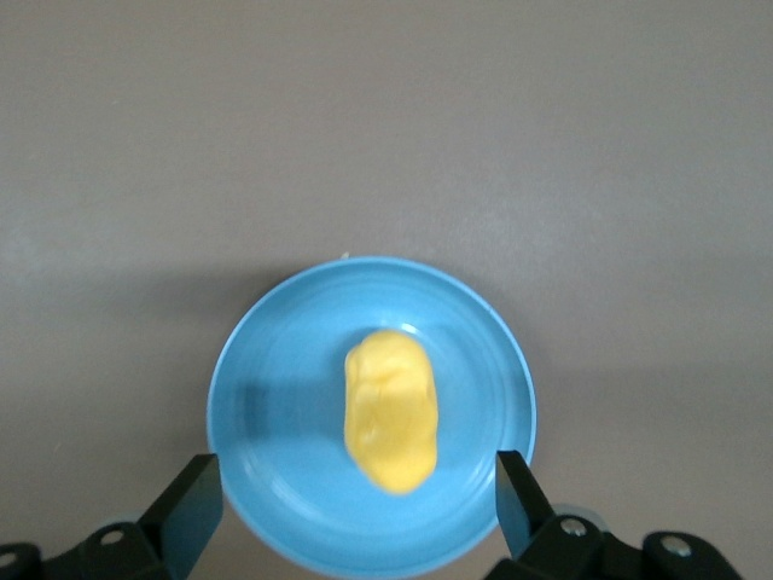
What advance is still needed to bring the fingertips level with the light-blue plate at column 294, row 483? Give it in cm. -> 12.4
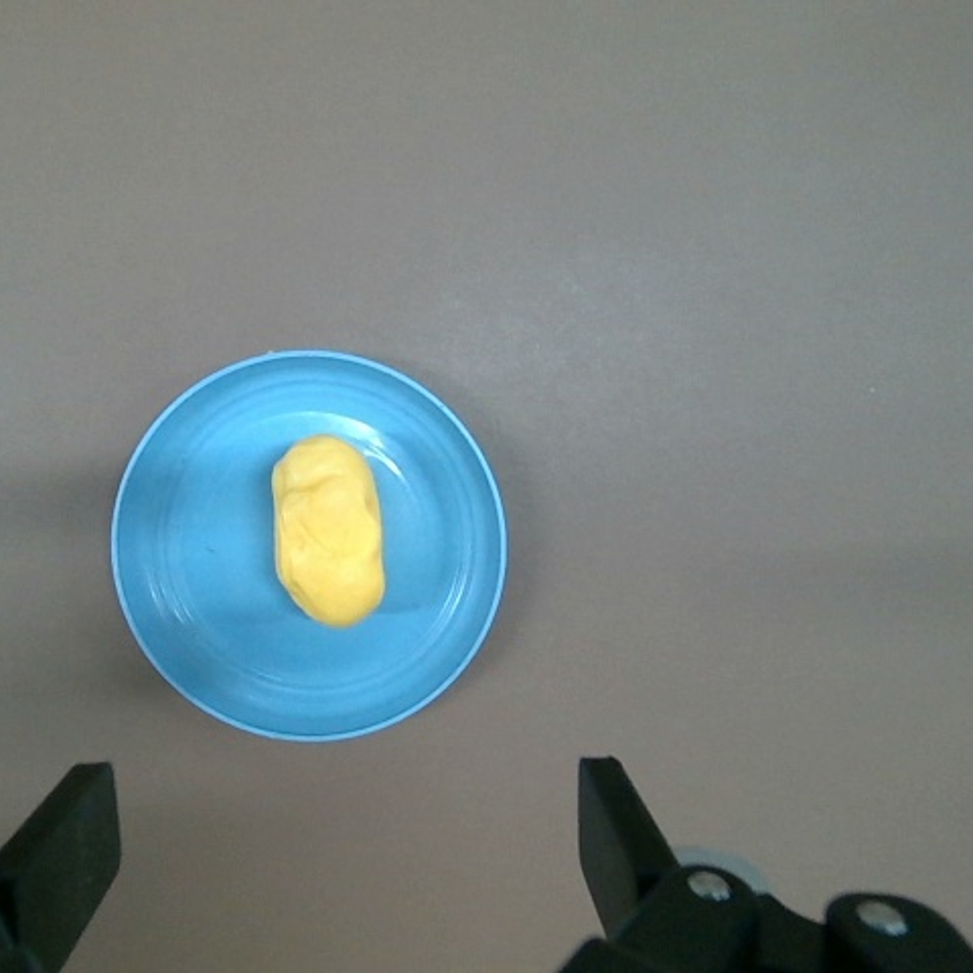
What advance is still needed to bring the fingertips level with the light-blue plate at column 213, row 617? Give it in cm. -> 24.3
